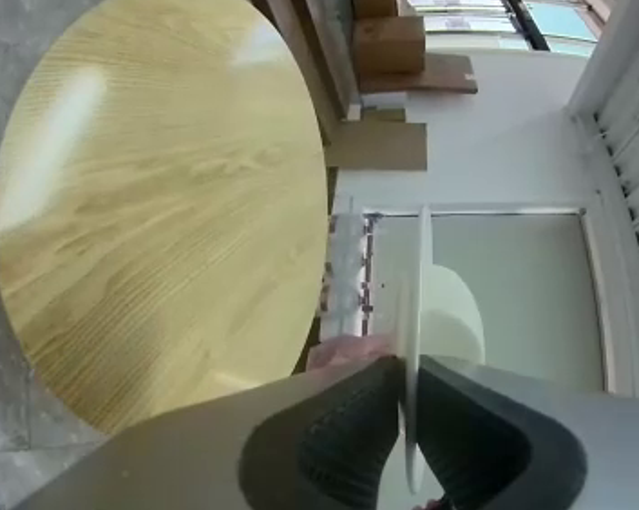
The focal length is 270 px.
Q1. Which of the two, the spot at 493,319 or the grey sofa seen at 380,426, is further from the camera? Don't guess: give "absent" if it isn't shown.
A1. absent

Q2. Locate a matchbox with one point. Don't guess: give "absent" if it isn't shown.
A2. absent

